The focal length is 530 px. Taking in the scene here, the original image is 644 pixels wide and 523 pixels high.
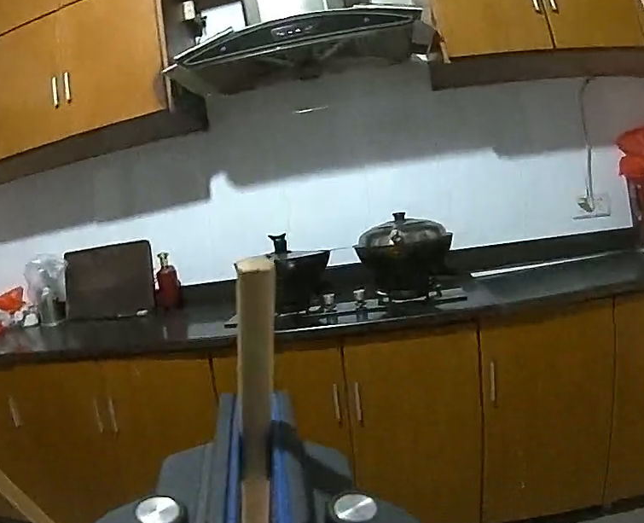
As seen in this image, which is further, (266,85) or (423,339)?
(266,85)

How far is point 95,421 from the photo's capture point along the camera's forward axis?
1531mm

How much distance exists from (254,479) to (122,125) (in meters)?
1.831

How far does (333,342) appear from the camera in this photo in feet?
4.681

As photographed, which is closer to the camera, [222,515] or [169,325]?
[222,515]

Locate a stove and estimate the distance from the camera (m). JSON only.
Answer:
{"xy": [343, 305], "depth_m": 1.565}

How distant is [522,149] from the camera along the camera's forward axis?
187.0 cm

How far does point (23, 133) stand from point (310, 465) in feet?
6.663

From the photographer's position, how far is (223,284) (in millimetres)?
2023

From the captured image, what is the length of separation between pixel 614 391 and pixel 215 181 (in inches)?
63.24

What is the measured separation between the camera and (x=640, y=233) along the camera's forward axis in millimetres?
1730

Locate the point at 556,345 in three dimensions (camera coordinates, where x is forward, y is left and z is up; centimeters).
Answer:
(135.3, -66.2, -22.5)

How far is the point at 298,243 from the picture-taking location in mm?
1987

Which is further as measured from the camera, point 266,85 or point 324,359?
point 266,85

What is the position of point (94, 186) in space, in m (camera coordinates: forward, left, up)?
(2.084, 0.967, 0.331)

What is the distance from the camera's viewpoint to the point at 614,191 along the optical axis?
183.1cm

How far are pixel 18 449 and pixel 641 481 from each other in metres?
2.151

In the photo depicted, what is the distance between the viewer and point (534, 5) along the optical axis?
147.3cm
